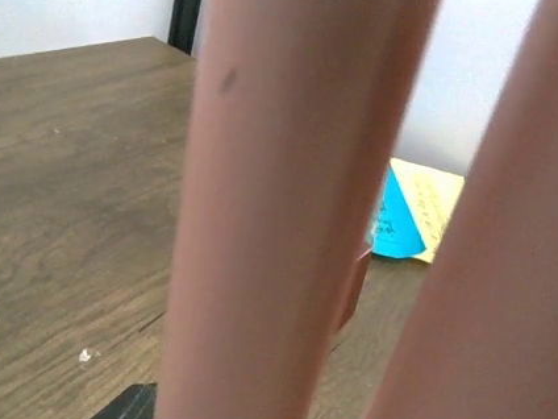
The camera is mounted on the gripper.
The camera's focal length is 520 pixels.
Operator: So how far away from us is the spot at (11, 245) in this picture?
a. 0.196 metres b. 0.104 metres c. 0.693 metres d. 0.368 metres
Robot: d. 0.368 metres
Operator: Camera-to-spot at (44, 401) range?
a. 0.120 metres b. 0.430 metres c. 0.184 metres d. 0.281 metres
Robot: d. 0.281 metres
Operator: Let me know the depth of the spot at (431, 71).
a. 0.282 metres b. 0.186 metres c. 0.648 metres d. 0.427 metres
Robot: c. 0.648 metres
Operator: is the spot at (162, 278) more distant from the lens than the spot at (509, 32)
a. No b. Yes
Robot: a. No
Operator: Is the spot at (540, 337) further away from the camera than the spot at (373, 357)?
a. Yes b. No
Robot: b. No
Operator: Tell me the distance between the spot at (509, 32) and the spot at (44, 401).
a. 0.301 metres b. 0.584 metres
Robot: b. 0.584 metres
